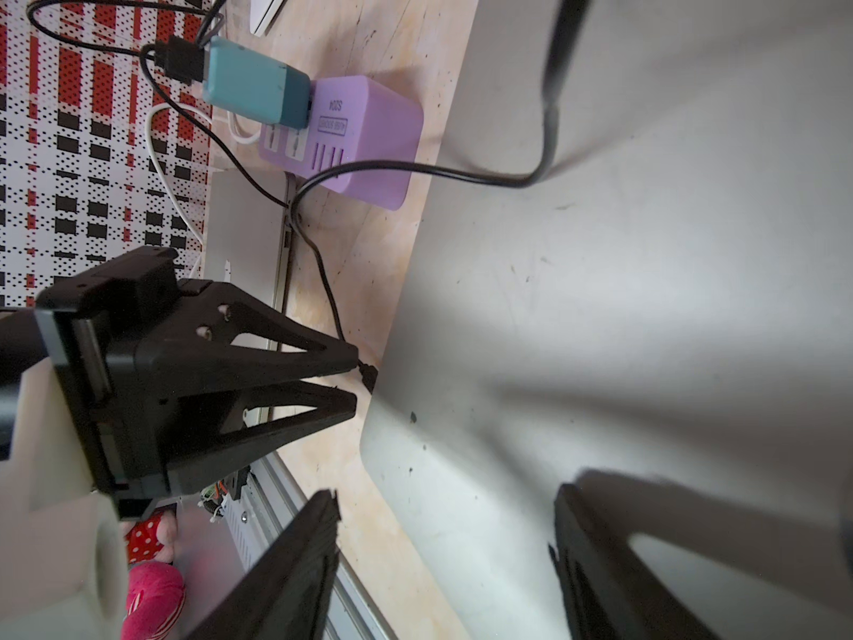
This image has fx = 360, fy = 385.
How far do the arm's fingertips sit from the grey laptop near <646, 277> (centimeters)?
I'd put it at 7.6 cm.

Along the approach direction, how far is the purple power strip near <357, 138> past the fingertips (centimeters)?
10.8 cm more.

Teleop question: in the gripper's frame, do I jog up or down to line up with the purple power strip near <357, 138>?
Go up.

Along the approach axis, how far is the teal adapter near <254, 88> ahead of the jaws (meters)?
Around 0.143 m to go.

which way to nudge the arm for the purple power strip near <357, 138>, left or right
left

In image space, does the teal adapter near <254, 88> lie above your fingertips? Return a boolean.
True.

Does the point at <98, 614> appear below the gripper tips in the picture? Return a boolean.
True.

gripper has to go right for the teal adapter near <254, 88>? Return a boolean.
false

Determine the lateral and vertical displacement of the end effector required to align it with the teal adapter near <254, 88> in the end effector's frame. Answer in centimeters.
Move 9.5 cm left and 10.2 cm up.

